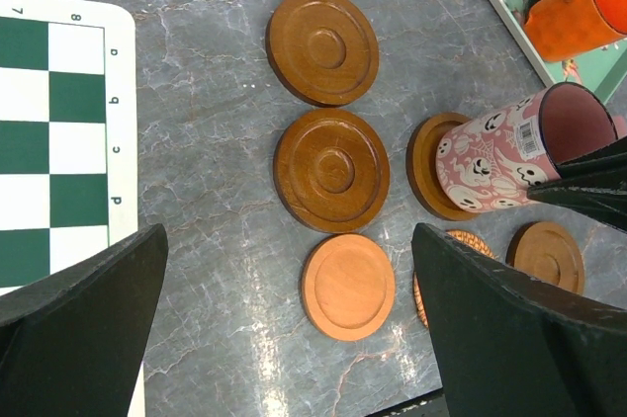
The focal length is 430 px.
Can I get the width of the ringed wood coaster at pixel <320, 43>, in cm? Round it. roughly 11 cm
Judging by the image, how wide do you think the pink patterned cup is, in cm? Round it. I'd put it at 6 cm.
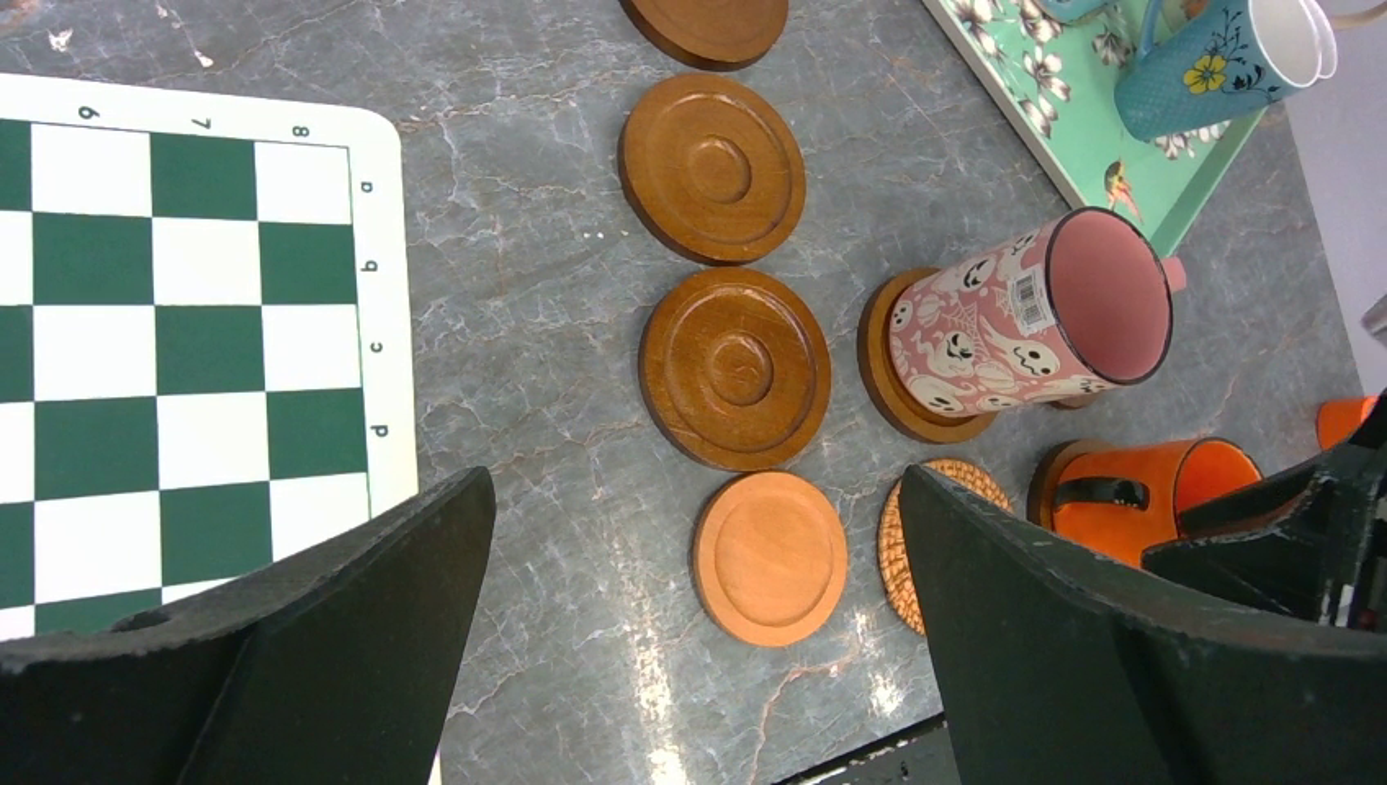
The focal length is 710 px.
Can I get the width of the brown coaster at pixel <710, 164>, in cm? Round it. roughly 11 cm
